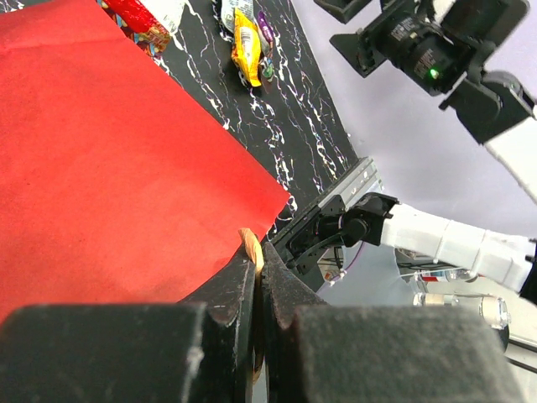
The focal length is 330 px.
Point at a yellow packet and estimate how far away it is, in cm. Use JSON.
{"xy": [247, 45], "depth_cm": 53.4}
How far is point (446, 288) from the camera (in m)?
0.913
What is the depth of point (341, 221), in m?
0.567
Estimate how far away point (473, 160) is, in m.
0.684
